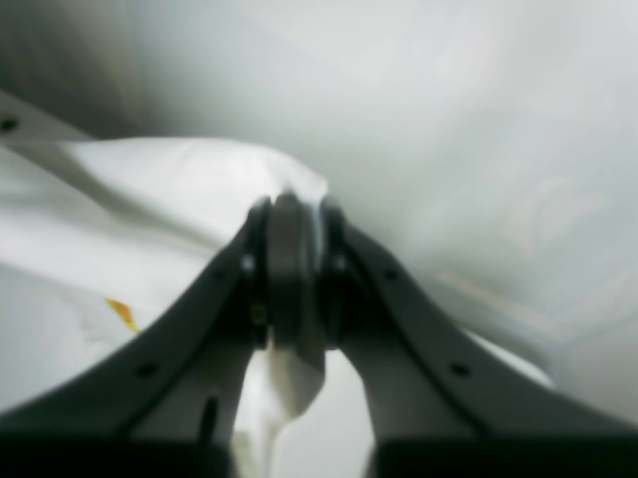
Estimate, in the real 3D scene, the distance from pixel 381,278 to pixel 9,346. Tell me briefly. I get 54.2 centimeters.
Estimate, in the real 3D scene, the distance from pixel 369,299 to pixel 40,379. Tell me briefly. I get 50.8 centimeters.
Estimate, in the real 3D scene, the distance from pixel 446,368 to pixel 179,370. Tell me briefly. I get 4.3 centimeters.
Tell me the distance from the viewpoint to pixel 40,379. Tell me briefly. 42.0 centimeters or so.
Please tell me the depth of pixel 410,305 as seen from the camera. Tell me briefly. The camera is 7.4 centimeters from pixel 410,305.
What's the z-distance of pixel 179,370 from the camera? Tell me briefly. Pixel 179,370 sits about 5.8 centimeters away.
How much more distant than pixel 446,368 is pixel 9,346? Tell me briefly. By about 37.2 centimeters.
